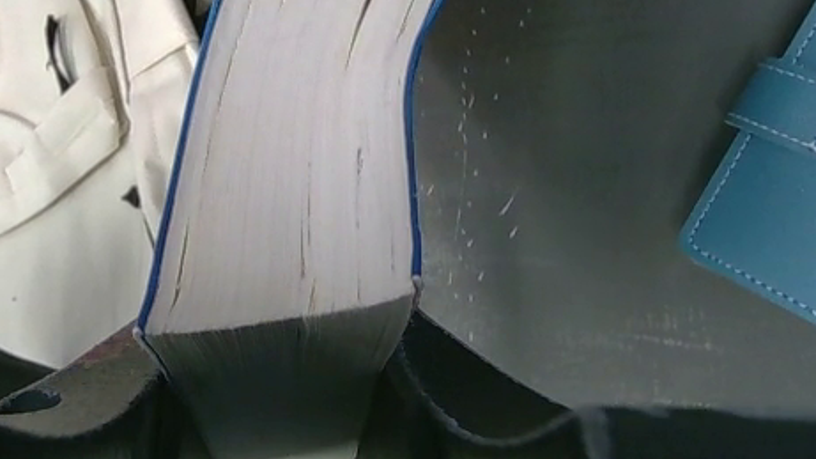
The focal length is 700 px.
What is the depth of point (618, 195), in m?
0.248
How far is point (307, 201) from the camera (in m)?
0.091
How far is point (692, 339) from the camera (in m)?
0.233
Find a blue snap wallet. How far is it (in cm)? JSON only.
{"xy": [795, 183], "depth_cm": 19.6}
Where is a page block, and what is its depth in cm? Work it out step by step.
Location: (326, 57)
Endpoints: (198, 77), (405, 125)
Size in the image = sqrt((405 - 198)^2 + (125 - 77)^2) = 212 px
True size ≈ 2.9 cm
Distance = focal length * true size / size in the image = 700 * 2.9 / 212 = 9.6 cm
